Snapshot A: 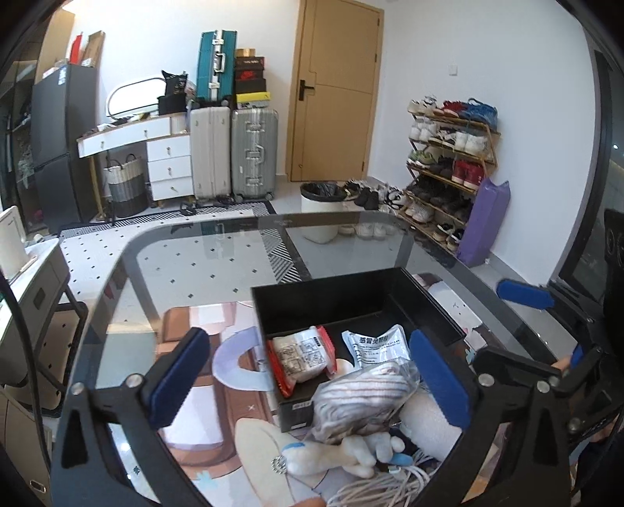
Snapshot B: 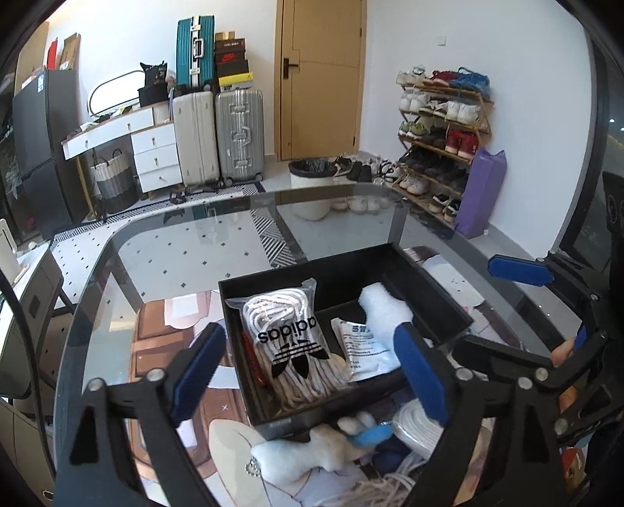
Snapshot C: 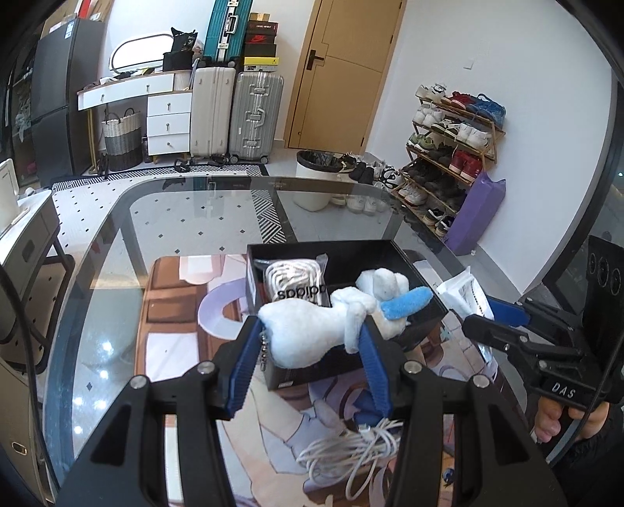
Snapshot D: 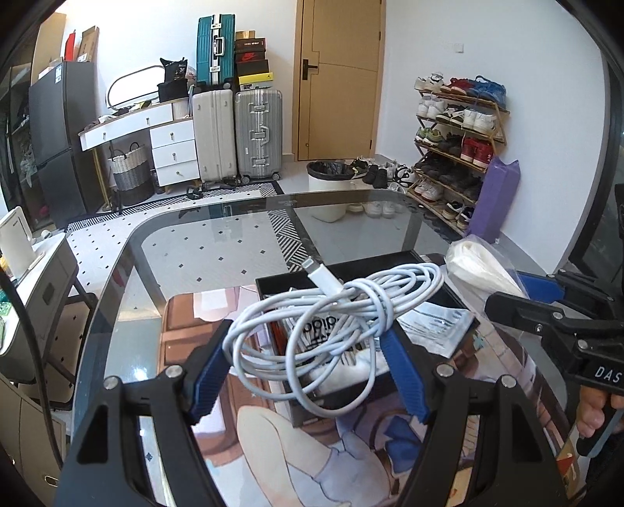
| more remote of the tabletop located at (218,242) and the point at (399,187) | The point at (399,187) |
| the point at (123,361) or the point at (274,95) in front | The point at (123,361) |
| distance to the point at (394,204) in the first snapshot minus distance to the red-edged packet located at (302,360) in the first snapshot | 1733 millimeters |
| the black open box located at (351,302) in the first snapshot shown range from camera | 270 millimeters |
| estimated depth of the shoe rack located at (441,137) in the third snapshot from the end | 1279 millimeters |
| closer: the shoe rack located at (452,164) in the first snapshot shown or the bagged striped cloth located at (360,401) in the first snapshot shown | The bagged striped cloth |
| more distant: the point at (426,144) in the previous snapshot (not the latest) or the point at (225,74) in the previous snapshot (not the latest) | The point at (426,144) in the previous snapshot (not the latest) |
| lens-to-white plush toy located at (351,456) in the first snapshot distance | 132 millimeters |
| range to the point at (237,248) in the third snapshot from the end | 370 millimeters |
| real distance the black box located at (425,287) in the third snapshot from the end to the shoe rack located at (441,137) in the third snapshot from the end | 1569 millimeters |
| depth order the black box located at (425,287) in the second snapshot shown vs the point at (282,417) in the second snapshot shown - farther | The black box located at (425,287) in the second snapshot shown |
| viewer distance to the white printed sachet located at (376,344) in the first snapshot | 242 millimeters |
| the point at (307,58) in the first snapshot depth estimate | 1672 millimeters |
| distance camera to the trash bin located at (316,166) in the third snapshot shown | 1136 millimeters |
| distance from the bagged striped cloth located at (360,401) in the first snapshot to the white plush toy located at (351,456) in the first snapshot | 75 millimeters |
